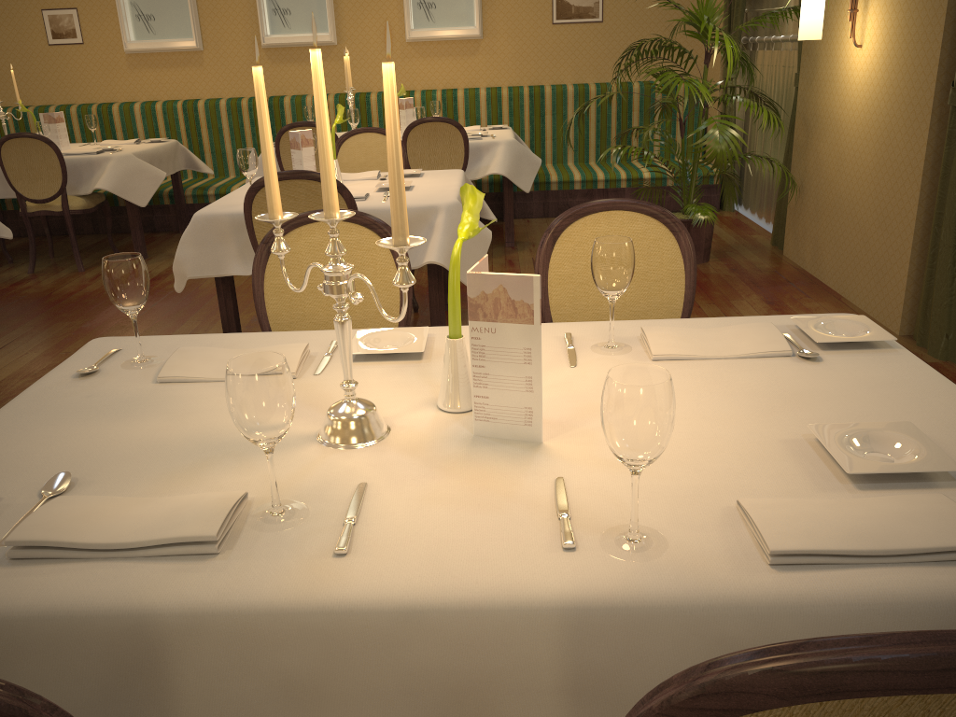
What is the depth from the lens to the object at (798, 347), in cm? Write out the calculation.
Opposite edges: (782, 334), (818, 357)
Real size across the line of sight ~ 8.6 cm
Size in the image = sqrt((818 - 782)**2 + (357 - 334)**2) = 43 px
Focal length ~ 830 px
Depth = focal length * real size / size in the image = 830 * 8.6 / 43 = 166.0 cm
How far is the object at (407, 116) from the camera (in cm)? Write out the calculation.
Opposite edges: (398, 98), (401, 135)
Real size across the line of sight ~ 27.0 cm
Size in the image = sqrt((401 - 398)**2 + (135 - 98)**2) = 37 px
Depth = focal length * real size / size in the image = 830 * 27.0 / 37 = 605.7 cm
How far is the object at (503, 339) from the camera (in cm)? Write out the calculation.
Opposite edges: (485, 257), (487, 437)
Real size across the line of sight ~ 28.8 cm
Size in the image = sqrt((487 - 485)**2 + (437 - 257)**2) = 180 px
Depth = focal length * real size / size in the image = 830 * 28.8 / 180 = 132.8 cm
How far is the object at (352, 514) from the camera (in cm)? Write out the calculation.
Opposite edges: (364, 482), (339, 555)
Real size across the line of sight ~ 10.5 cm
Size in the image = sqrt((364 - 339)**2 + (555 - 482)**2) = 77 px
Depth = focal length * real size / size in the image = 830 * 10.5 / 77 = 113.2 cm
